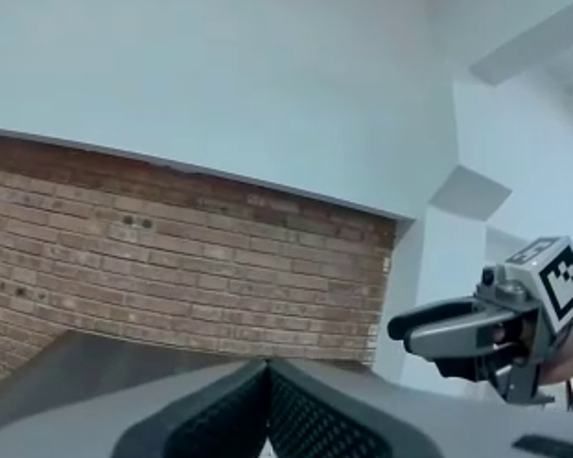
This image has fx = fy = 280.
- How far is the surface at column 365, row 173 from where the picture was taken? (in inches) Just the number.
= 42.4
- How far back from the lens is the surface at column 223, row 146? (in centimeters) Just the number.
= 91.0
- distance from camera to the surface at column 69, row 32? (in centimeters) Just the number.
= 73.6
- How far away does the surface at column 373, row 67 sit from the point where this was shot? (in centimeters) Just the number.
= 112.2
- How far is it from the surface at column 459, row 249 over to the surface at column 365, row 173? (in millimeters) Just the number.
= 551
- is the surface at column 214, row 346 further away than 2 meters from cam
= nope
